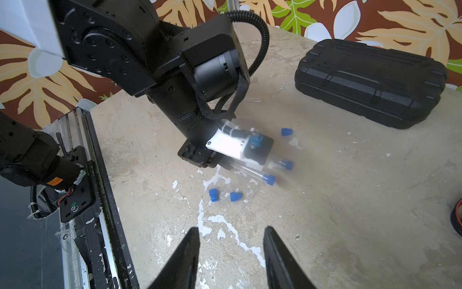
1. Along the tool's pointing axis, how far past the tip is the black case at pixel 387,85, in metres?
0.250
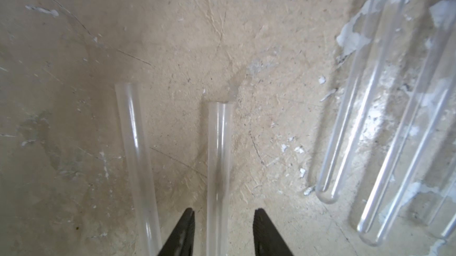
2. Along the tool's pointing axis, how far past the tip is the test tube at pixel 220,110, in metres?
0.047
